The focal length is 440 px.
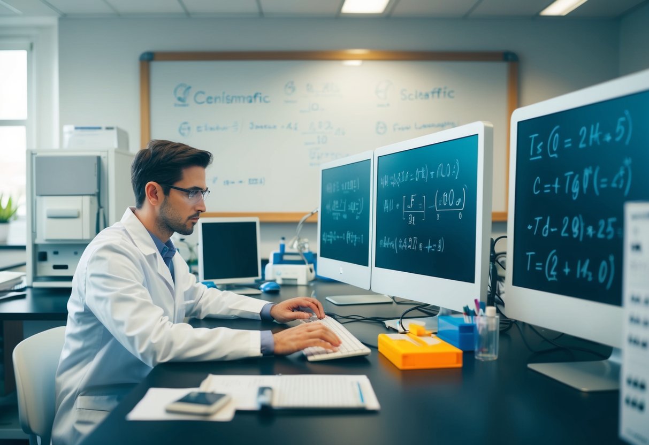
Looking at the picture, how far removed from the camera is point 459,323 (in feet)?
3.36

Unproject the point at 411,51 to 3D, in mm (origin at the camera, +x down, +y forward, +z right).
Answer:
(-1214, 3156, 616)

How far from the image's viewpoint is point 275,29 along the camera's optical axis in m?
3.13

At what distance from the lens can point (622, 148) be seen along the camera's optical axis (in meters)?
0.74

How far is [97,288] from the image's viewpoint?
1.04m

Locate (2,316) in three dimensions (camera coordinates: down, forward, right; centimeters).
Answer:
(35, 167, -121)

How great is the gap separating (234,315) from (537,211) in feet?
3.04

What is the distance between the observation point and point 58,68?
3.17 metres

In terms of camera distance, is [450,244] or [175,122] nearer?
[450,244]

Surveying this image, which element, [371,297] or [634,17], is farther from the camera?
[634,17]

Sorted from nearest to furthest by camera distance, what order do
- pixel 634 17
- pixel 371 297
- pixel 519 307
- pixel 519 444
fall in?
pixel 519 444
pixel 519 307
pixel 371 297
pixel 634 17

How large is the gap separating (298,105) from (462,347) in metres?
2.47

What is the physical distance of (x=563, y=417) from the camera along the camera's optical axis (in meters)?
0.67

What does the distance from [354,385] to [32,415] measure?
82cm

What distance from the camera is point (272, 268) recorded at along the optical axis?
2.23m

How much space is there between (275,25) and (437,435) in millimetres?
3062

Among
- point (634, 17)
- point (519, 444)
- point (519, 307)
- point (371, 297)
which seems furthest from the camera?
point (634, 17)

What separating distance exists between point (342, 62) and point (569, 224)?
2.60 metres

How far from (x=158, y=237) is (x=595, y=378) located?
117 cm

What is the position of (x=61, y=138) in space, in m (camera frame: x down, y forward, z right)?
(-0.60, 3.19, -1.89)

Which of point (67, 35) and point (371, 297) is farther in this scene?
point (67, 35)

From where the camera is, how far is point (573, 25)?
10.6 feet

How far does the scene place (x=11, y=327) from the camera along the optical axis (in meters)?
2.37
